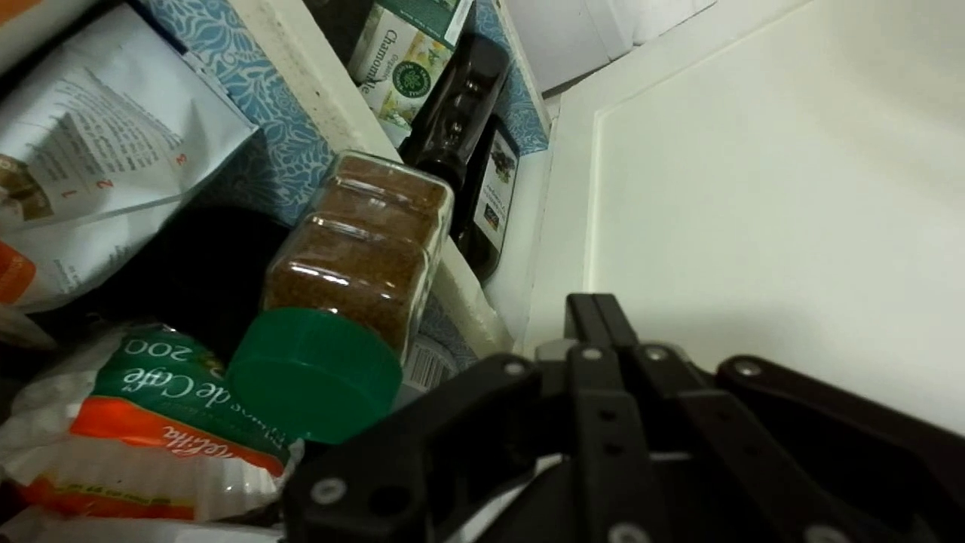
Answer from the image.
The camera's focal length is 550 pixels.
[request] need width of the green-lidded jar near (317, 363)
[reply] Approx. 0.062 meters.
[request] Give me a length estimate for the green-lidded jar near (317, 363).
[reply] Approx. 0.126 meters.
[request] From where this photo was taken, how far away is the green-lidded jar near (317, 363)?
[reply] Approx. 0.196 meters.
